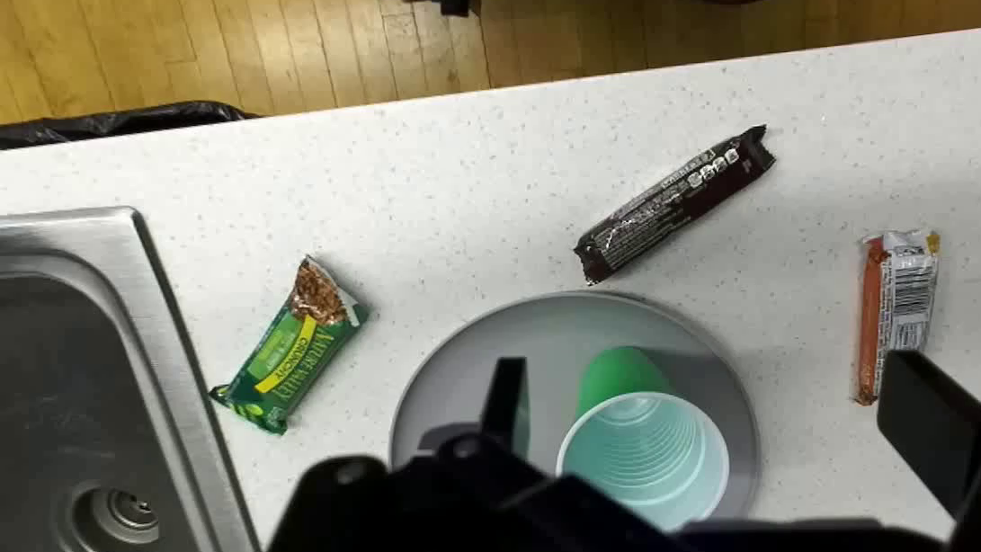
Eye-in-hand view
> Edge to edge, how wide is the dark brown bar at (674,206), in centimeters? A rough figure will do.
Roughly 3 cm.
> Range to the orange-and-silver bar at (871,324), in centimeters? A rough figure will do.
Roughly 44 cm.
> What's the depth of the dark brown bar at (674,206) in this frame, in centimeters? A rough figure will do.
Roughly 40 cm.
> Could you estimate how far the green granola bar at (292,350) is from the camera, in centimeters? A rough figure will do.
Roughly 43 cm.
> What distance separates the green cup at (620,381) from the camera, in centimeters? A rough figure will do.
Roughly 39 cm.
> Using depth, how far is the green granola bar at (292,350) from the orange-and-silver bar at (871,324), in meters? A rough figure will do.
Roughly 0.38 m.
